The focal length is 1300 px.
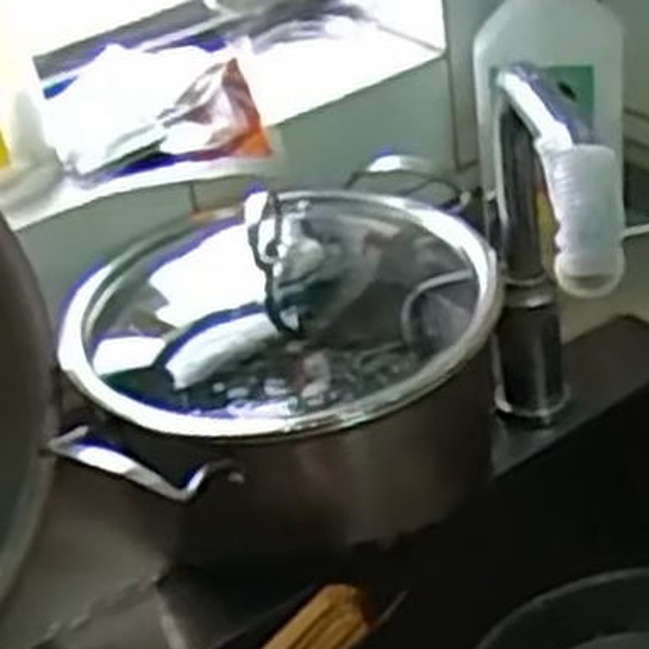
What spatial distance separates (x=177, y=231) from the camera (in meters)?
0.848

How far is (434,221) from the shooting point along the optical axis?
796 mm

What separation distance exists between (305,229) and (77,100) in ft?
0.771

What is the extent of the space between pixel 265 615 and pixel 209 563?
0.142 ft

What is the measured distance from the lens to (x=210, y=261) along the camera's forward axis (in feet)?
2.615

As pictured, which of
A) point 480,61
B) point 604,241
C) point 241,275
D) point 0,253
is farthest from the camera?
point 480,61

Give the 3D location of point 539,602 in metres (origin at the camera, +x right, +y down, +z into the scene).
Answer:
(0.136, 0.176, 0.805)

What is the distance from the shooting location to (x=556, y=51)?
0.889 meters

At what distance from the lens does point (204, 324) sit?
0.763 meters

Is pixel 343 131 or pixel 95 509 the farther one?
pixel 343 131

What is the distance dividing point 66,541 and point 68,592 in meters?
0.033

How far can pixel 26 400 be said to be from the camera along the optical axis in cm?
75.0

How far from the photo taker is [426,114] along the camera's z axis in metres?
0.918

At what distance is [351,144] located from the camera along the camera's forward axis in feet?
2.920

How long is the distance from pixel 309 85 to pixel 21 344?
0.319 m

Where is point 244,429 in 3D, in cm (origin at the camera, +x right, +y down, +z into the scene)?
(-4.0, 5.3, 65.8)

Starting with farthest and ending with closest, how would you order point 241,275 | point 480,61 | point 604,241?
point 480,61, point 241,275, point 604,241

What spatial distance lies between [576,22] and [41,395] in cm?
43.2

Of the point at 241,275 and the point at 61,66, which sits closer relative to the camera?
the point at 241,275

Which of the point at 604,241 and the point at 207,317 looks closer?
the point at 604,241

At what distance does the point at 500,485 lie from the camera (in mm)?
812

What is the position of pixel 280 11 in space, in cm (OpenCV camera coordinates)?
(-3.3, -23.8, 101.7)

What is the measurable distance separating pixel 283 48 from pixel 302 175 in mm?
128
